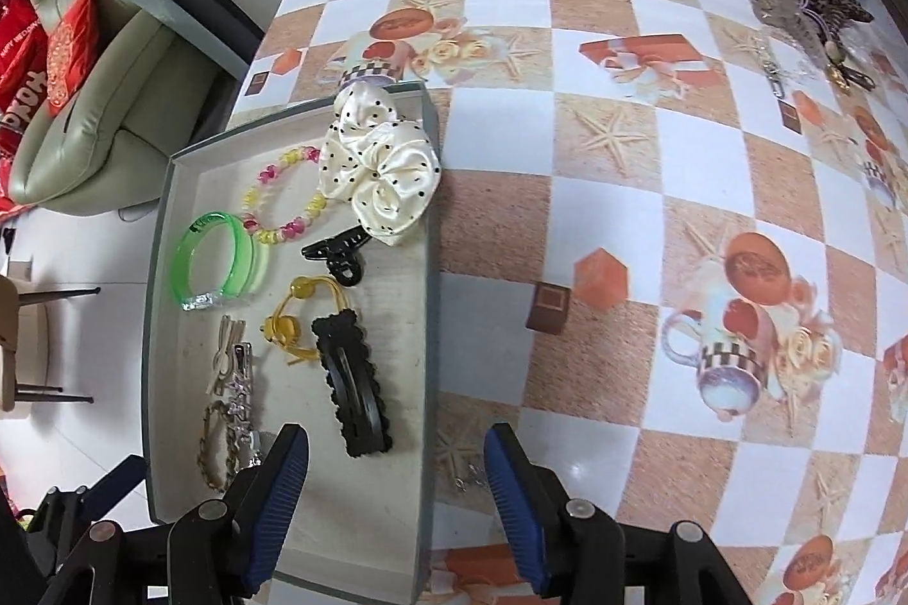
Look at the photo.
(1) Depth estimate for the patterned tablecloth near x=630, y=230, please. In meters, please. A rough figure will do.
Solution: 0.18
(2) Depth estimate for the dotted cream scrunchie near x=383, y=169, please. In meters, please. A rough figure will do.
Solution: 0.18
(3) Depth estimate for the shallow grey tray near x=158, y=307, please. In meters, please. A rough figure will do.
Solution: 0.26
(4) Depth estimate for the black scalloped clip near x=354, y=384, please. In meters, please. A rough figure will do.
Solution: 0.21
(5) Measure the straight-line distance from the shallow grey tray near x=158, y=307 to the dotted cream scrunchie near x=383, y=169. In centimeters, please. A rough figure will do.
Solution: 20
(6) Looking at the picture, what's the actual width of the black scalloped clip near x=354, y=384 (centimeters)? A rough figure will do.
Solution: 3
